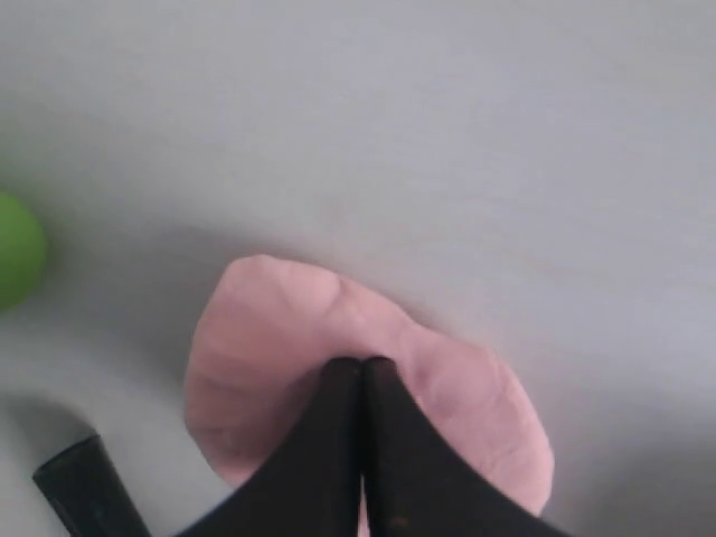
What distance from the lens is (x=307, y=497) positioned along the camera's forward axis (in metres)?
0.068

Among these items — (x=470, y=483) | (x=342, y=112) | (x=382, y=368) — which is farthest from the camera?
(x=342, y=112)

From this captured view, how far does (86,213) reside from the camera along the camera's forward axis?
0.453 feet

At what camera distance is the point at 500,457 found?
11.8 centimetres

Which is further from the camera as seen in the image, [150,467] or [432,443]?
[150,467]

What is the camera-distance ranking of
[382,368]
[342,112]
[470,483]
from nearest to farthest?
[470,483], [382,368], [342,112]

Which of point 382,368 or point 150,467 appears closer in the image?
point 382,368

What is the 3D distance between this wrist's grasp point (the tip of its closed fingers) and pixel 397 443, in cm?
3.8

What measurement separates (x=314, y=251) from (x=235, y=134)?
0.111ft

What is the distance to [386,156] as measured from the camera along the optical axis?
0.427 ft

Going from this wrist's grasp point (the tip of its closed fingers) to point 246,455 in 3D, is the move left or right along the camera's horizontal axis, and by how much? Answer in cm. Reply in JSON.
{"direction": "left", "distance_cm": 2.5}

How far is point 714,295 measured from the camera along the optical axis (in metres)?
0.128

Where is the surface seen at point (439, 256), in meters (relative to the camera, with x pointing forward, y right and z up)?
(0.132, 0.020, -0.002)

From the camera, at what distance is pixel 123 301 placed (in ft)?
0.461

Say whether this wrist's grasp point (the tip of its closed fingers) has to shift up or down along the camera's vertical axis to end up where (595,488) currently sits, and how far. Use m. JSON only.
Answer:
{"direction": "down", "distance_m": 0.026}

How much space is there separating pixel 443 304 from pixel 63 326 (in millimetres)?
97

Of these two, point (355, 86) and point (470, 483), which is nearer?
point (470, 483)

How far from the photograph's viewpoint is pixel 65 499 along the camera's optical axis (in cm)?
13.5

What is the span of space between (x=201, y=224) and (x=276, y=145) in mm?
27

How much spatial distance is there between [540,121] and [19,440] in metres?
0.156

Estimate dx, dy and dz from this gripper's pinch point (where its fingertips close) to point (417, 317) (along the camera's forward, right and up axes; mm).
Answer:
(13, 13, 17)

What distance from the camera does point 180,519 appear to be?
0.485 ft

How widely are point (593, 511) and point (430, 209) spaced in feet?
0.280

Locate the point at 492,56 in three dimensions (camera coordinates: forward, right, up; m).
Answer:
(0.125, 0.031, 0.043)

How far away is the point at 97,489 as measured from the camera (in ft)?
0.448

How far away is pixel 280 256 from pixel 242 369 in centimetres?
2.9

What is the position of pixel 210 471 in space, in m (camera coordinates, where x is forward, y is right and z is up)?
(0.145, -0.038, -0.059)
